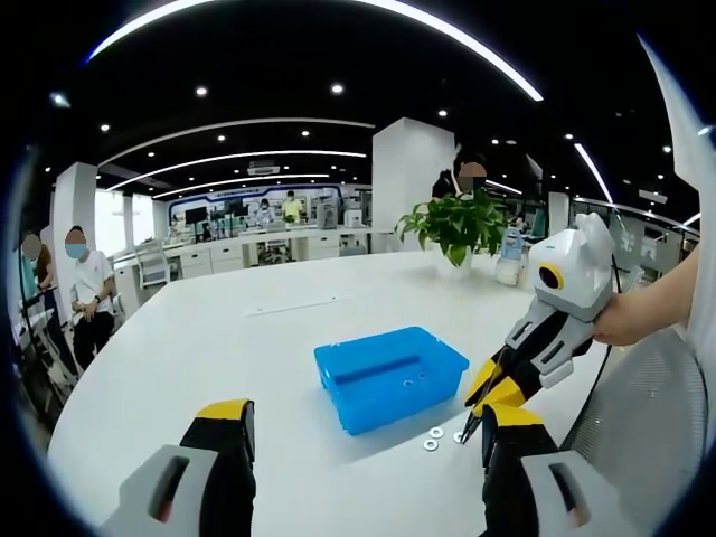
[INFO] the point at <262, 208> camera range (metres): 4.7
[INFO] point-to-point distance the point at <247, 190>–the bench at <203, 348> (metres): 5.6
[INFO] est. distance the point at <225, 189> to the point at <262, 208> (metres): 1.2
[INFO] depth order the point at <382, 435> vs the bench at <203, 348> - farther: bench at <203, 348>
